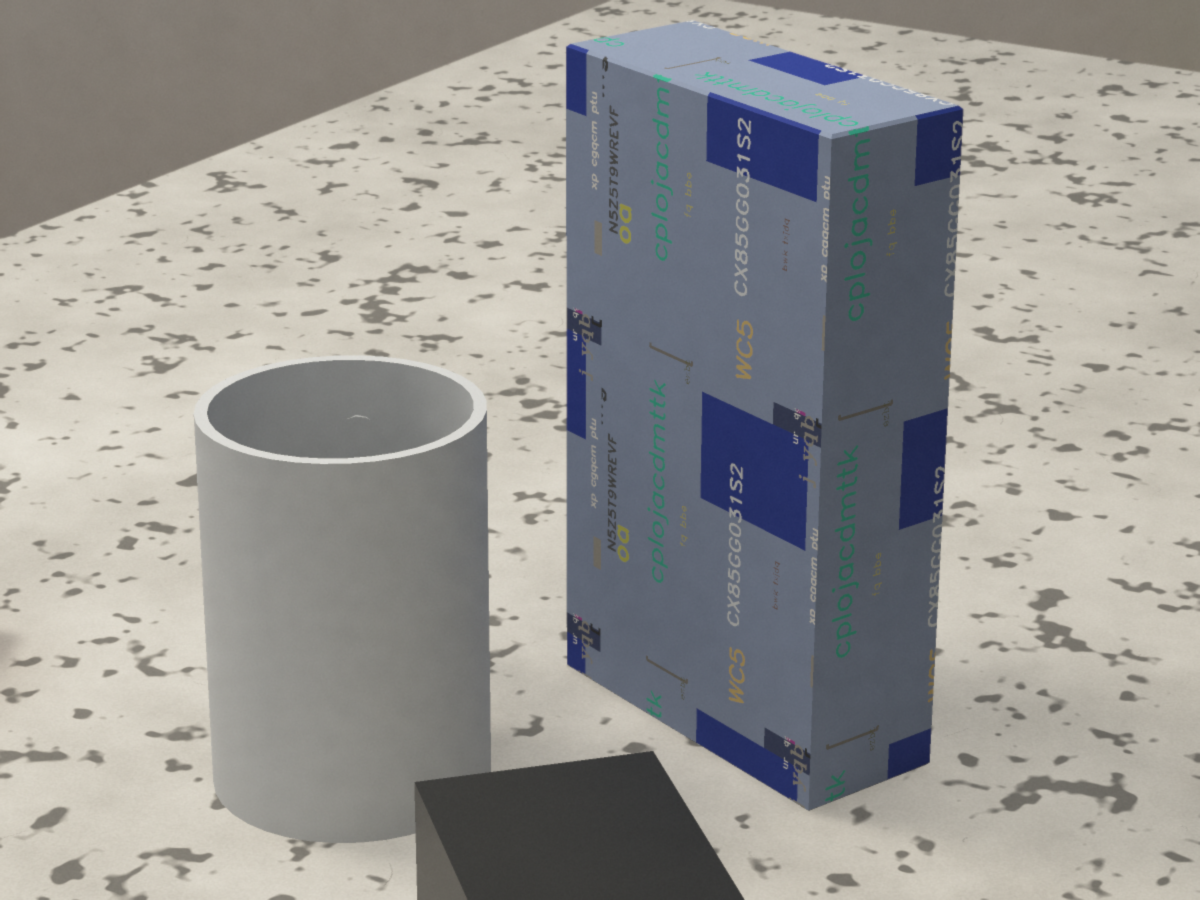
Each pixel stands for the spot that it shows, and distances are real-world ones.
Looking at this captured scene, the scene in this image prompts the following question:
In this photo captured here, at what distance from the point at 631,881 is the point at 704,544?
16.9 cm

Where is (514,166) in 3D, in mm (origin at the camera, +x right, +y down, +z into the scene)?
(-34, -113, 1182)

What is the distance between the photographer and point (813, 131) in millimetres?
645

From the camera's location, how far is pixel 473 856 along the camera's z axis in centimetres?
56.4

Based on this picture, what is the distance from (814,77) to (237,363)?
0.345 meters

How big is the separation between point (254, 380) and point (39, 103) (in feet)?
9.813

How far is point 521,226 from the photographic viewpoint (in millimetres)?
1112

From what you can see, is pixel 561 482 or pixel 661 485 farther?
pixel 561 482

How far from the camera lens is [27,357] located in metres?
0.983

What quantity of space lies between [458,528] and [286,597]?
0.138 feet

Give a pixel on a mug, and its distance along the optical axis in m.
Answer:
[343,590], 0.666 m

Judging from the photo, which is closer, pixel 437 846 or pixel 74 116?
pixel 437 846

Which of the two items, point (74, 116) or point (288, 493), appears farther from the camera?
point (74, 116)

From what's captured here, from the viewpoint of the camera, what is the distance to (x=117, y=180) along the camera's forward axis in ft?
11.949

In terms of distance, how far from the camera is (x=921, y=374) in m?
0.681

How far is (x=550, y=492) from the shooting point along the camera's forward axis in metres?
0.881

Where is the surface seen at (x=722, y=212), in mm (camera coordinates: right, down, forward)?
(28, -54, 677)

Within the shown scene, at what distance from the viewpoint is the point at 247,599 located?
0.674 m
